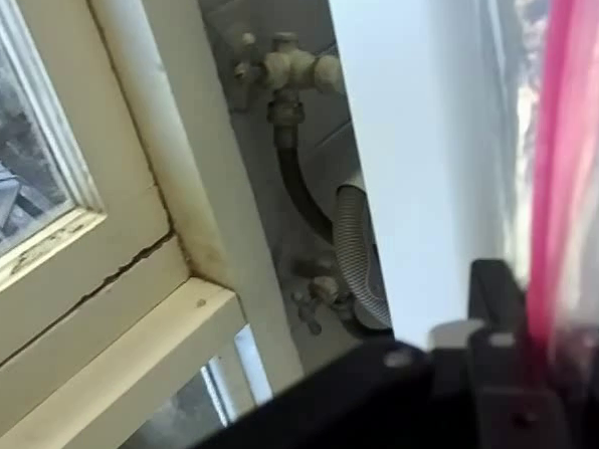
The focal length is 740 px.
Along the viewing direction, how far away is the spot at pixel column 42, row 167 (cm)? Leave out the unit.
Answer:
56.7
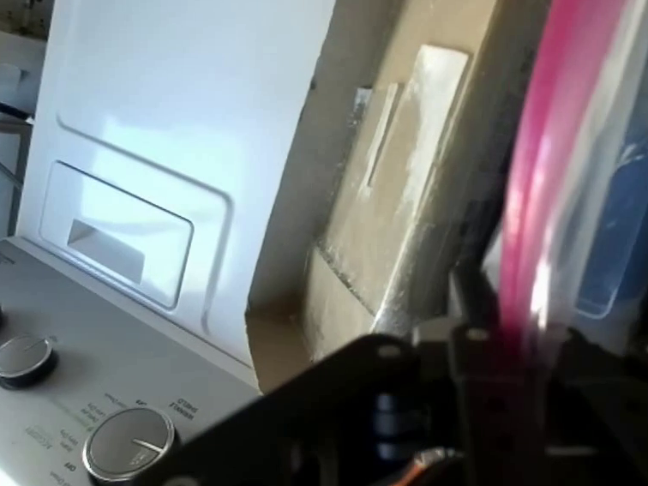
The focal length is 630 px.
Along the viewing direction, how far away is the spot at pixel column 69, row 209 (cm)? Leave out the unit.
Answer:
70.9
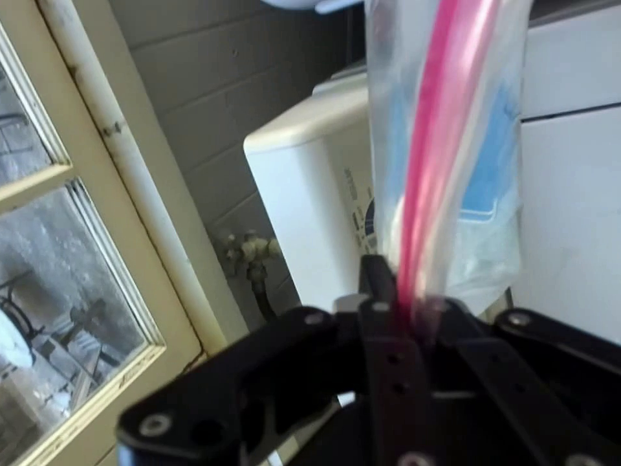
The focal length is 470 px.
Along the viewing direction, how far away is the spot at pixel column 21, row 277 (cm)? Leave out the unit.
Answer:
54.9
